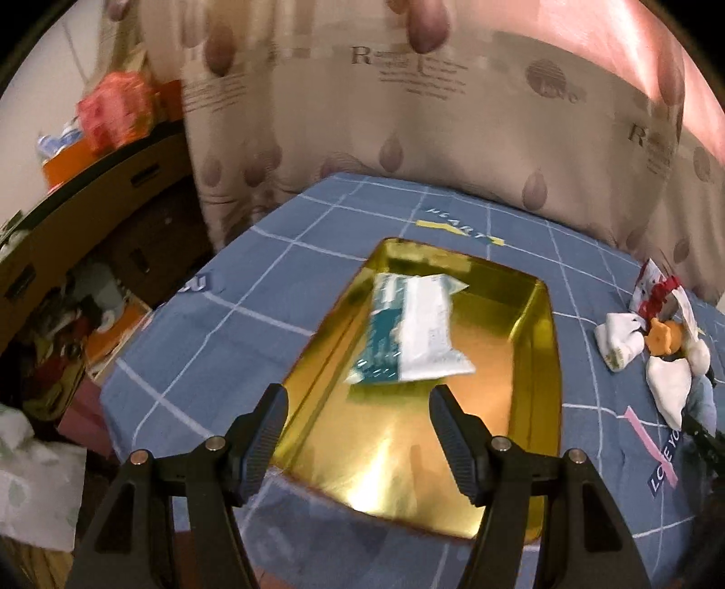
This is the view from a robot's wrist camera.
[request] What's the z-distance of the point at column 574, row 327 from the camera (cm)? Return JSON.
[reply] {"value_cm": 25}
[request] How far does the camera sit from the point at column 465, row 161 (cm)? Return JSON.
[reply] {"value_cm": 43}
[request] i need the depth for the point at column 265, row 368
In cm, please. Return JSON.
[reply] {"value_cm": 22}
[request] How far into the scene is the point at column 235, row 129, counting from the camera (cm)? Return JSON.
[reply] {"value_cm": 49}
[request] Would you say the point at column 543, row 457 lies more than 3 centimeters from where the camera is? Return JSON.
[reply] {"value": true}
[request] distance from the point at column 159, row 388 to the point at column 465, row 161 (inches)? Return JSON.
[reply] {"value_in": 22}
